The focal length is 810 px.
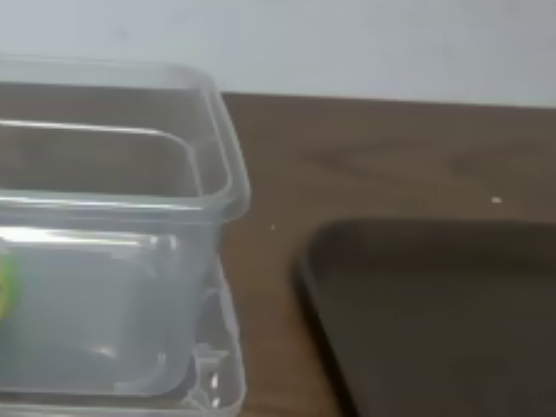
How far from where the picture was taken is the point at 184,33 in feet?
1.98

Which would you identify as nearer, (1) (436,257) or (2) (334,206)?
(1) (436,257)

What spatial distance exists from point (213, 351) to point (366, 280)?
0.345ft

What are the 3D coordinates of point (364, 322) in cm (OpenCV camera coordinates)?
(3.8, 5.4, 40.2)

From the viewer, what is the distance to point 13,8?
0.56m

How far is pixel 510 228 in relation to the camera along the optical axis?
48.7 cm

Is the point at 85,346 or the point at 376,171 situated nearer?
the point at 85,346

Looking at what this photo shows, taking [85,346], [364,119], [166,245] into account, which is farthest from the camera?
[364,119]

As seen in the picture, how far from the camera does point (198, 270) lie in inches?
11.56

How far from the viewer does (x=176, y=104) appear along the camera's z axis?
37.3cm

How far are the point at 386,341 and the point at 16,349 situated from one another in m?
0.17

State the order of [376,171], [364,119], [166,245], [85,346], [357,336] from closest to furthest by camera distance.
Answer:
[166,245]
[85,346]
[357,336]
[376,171]
[364,119]

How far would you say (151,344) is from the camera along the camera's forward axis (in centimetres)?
31.2

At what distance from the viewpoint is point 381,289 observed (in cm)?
42.7

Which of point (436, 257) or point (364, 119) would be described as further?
point (364, 119)

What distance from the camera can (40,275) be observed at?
282 mm

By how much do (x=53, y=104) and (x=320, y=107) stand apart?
0.952 ft

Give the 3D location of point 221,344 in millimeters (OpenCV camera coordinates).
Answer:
(-27, 61, 367)

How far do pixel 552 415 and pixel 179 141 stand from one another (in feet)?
0.65

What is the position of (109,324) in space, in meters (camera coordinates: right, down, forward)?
(-0.064, 0.045, 0.302)

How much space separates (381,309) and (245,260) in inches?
2.87

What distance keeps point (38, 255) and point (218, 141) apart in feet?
0.28

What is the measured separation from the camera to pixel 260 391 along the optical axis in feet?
1.15
